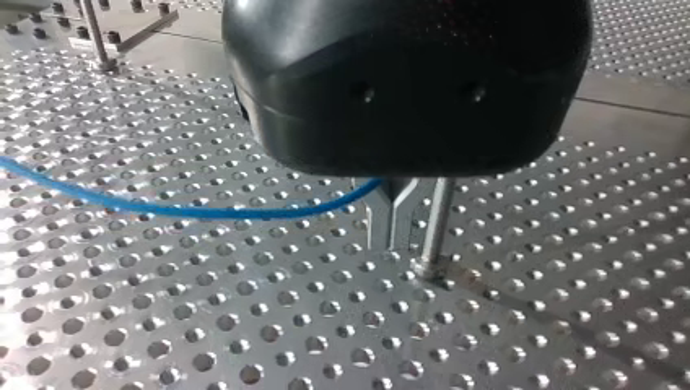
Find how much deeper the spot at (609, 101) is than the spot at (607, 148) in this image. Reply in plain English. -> The gap is 55mm.
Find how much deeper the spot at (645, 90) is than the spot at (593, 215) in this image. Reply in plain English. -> The gap is 132mm.
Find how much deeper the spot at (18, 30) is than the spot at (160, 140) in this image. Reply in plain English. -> The gap is 124mm.
